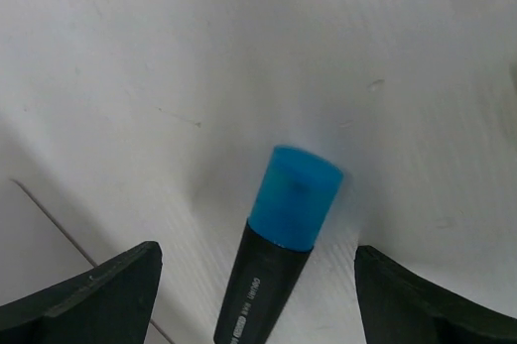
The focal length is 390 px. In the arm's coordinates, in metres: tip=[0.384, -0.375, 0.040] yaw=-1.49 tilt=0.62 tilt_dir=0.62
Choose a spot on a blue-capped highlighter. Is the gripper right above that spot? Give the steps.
Blue-capped highlighter: at (278, 252)
Going straight down, the gripper lands at: (254, 252)
Gap right in the picture ≈ 0.010 m
Gap up in the picture ≈ 0.005 m
Picture right, in the arm's axes = (cos(yaw), sin(yaw)) = (cos(-1.49), sin(-1.49)) = (0.081, -0.997)
Picture up, in the arm's axes = (-sin(yaw), cos(yaw)) = (0.997, 0.081)
Move = gap right * picture right + gap up * picture up = 0.010 * (0.081, -0.997) + 0.005 * (0.997, 0.081) = (0.006, -0.010) m
Goal = tip + move = (0.384, -0.375) + (0.006, -0.010) = (0.390, -0.385) m
Distance to move = sqrt(0.006^2 + (-0.010)^2) = 0.012 m
Lined up (within 0.02 m)? 0.012 < 0.02, so yes
